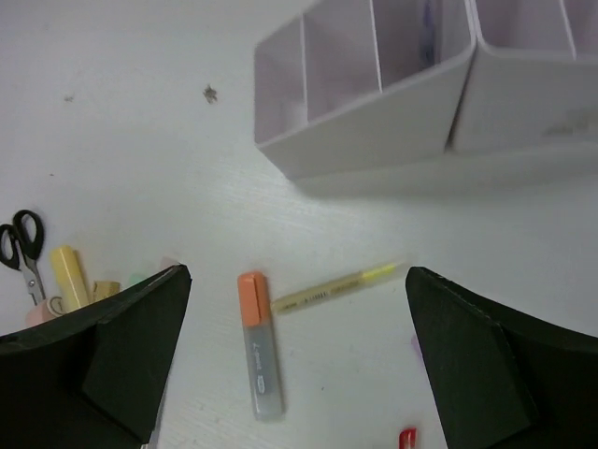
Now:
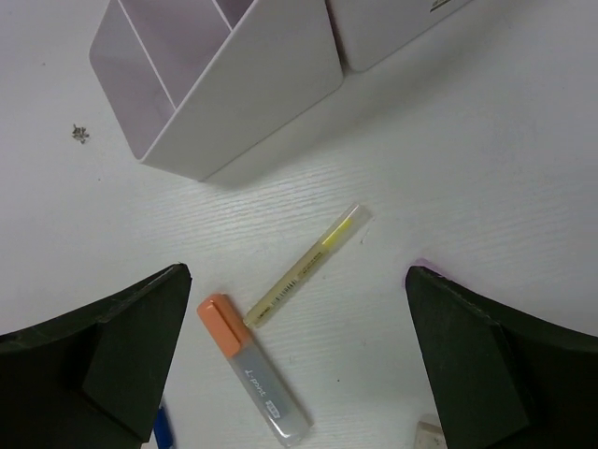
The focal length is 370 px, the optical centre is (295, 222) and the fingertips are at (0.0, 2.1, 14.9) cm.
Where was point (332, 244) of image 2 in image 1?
[370, 279]
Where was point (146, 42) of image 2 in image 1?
[307, 61]
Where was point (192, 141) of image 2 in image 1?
[305, 151]
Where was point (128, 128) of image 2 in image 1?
[258, 116]
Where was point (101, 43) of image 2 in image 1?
[269, 44]
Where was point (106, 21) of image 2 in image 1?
[282, 31]
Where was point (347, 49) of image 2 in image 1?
[458, 134]
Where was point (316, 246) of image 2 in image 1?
[356, 274]
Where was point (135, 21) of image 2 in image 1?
[307, 43]
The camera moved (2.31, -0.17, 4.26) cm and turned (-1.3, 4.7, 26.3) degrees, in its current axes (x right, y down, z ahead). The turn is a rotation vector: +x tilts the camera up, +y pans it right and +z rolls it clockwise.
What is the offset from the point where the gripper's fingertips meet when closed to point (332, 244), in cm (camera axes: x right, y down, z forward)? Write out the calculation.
In image 1: (370, 279)
Lens distortion: small
Without the rotation = (370, 279) rotated by (1.3, -4.7, -26.3) degrees = (355, 238)
Shift in x = 355 - 332 = 23 px
Pixels from centre = 355 - 295 = 60 px
Depth = (focal length · move right - pixels from centre · move ahead) / shift = (370 · 2.31 - 60 · 4.26) / 23 = (854.7 - 255.6) / 23 = 599.1 / 23 = 26.0 cm
Right of the camera = (x - centre x) · depth / focal length = (332 - 295) · 26.0 / 370 = 2.6 cm
Down from the camera = (y - centre y) · depth / focal length = (244 - 222) · 26.0 / 370 = 1.5 cm
From the fingertips = (right, down, depth) - fingertips = (2.6, 1.5, 26.0) - (0.0, 2.1, 14.9) = (2.6, -0.6, 11.1) cm
If I closed now, would that point be between the fingertips? no
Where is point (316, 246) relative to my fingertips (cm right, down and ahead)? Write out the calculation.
In image 1: (356, 274)
Lens distortion: small
Without the rotation = (356, 274) rotated by (1.3, -4.7, -26.3) degrees = (341, 240)
Shift in x = 341 - 316 = 25 px
Pixels from centre = 341 - 295 = 46 px
Depth = (focal length · move right - pixels from centre · move ahead) / shift = (370 · 2.31 - 46 · 4.26) / 25 = (854.7 - 195.96) / 25 = 658.74 / 25 = 26.3 cm
Right of the camera = (x - centre x) · depth / focal length = (316 - 295) · 26.3 / 370 = 1.5 cm
Down from the camera = (y - centre y) · depth / focal length = (246 - 222) · 26.3 / 370 = 1.7 cm
From the fingertips = (right, down, depth) - fingertips = (1.5, 1.7, 26.3) - (0.0, 2.1, 14.9) = (1.5, -0.4, 11.4) cm
If I closed now, would that point be between the fingertips? no
